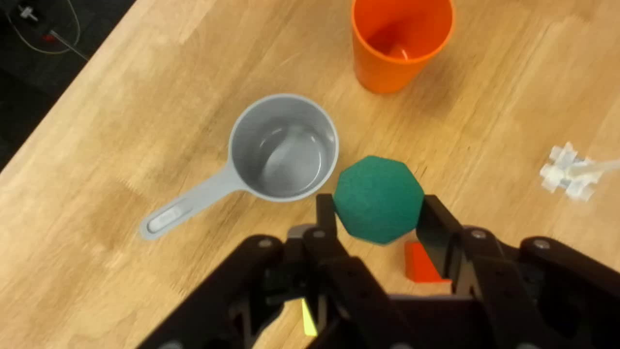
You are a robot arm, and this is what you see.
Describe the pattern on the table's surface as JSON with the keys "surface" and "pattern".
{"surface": "table", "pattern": "wood grain"}
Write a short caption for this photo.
Robot gripper above a tabletop
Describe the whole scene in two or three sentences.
A black gripper holds a green, roughly octagonal object above a light wooden table. A grey measuring cup with a handle and an orange cup sit nearby, and parts of a red object and a yellow object show around the gripper. A white item is at the right, and a dark area with a cable is visible in the top left corner.
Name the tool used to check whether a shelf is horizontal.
A spirit level
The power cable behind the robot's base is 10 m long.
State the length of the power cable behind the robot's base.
The power cable is 10 m long.
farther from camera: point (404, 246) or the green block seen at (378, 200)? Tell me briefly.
The more distant is point (404, 246).
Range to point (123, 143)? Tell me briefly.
13.5 inches.
